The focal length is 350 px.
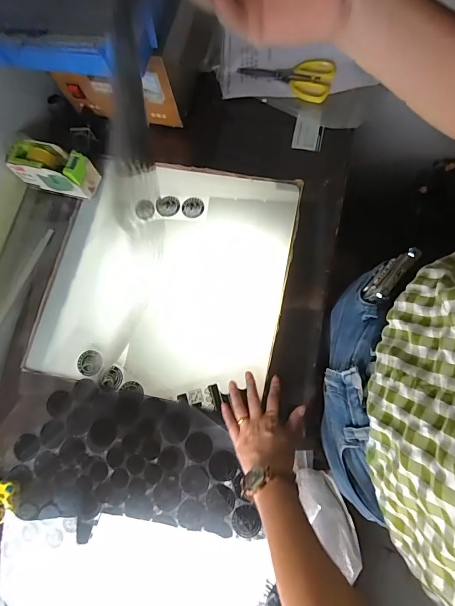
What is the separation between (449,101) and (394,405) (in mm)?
239

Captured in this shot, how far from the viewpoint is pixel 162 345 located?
59.3cm

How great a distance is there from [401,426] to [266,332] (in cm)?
36.1

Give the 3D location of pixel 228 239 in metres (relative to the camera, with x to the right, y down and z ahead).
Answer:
(0.002, -0.113, 0.635)

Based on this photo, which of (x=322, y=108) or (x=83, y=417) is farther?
(x=322, y=108)

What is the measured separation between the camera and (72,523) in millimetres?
532

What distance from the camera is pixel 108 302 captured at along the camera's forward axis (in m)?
0.614

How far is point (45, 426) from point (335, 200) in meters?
0.627

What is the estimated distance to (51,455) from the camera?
56.1 cm

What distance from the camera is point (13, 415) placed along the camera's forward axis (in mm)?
589

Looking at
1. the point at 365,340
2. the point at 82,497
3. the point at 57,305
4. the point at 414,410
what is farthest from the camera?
the point at 57,305

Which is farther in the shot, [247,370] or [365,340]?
[247,370]

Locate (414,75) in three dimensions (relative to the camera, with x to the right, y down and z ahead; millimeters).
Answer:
(138, -168, 262)

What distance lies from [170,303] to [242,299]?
0.414ft

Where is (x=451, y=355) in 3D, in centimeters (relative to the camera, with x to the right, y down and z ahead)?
(14.5, 3.4, 23.0)

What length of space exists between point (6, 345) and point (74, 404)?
16.8cm

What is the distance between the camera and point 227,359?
594 mm

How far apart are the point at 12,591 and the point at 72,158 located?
2.170 ft

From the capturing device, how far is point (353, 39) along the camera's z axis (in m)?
0.240

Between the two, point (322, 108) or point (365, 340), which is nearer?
point (365, 340)

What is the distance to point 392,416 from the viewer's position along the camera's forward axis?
26.2cm

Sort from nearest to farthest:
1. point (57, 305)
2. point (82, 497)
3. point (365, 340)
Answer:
point (365, 340), point (82, 497), point (57, 305)

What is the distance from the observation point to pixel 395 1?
224mm
